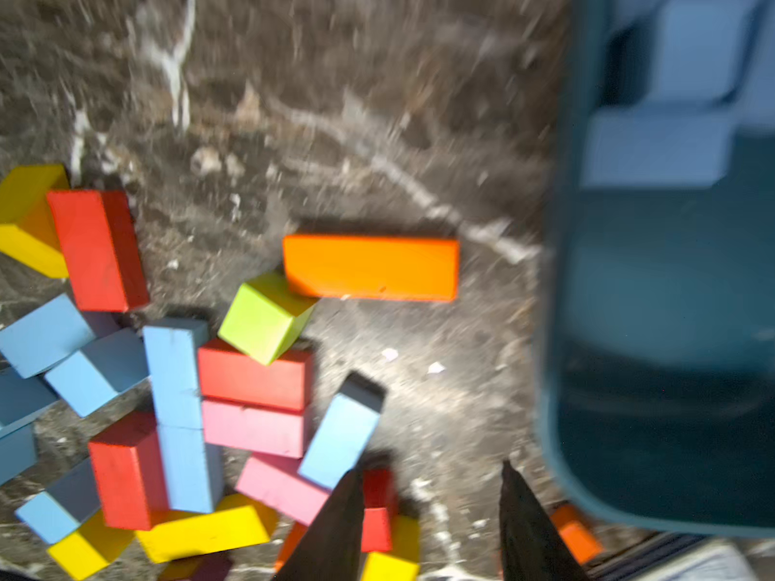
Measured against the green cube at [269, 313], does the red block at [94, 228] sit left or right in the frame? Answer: Left.
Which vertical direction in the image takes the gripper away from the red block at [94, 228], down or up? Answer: Down.
